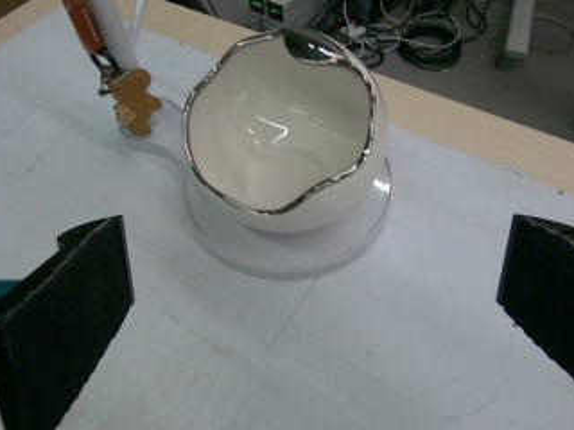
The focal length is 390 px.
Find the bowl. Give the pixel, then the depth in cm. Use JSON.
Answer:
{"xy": [287, 135], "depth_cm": 31.1}

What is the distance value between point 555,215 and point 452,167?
8.2cm

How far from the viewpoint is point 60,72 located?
0.42 meters

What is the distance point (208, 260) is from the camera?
0.29 meters

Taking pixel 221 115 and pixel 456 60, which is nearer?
pixel 221 115

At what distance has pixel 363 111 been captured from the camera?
0.24 meters

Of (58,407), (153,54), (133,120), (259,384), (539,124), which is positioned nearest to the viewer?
(58,407)

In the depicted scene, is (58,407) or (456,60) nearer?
(58,407)

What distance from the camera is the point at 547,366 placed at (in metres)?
0.25

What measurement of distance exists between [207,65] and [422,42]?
1.26 meters

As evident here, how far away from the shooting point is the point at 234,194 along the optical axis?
0.951ft

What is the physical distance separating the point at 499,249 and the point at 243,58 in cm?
23.0

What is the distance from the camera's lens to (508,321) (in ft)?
0.86

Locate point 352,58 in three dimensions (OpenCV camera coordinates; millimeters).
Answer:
(39, -94, 234)

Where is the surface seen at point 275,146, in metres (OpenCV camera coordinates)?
(-0.010, -0.056, 0.314)

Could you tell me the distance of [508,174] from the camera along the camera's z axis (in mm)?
325

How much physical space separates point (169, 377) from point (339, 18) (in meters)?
1.52

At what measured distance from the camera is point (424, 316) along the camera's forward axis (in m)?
0.27

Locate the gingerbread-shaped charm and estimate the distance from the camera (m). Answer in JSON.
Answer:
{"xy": [137, 101], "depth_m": 0.313}
